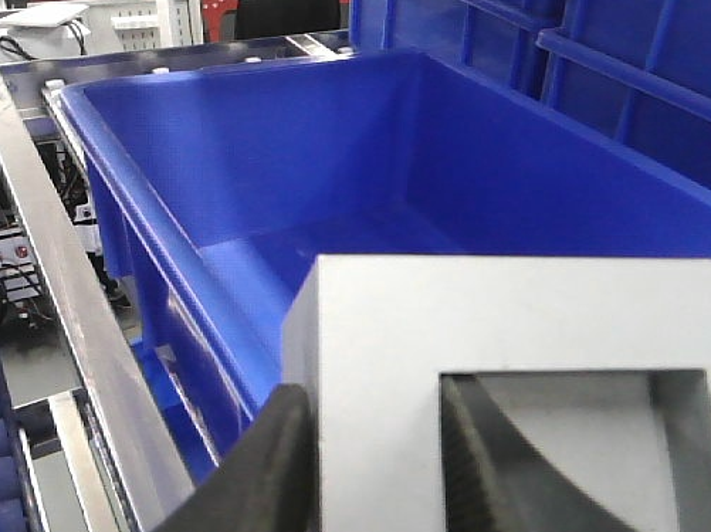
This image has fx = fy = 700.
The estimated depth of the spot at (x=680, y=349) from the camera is 121mm.
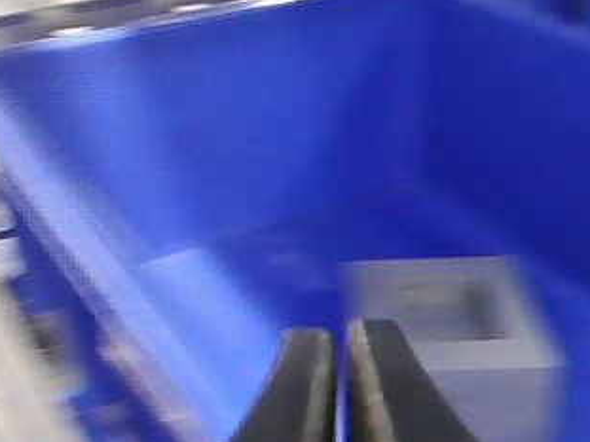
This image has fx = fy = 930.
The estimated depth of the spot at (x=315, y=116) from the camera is 658mm.
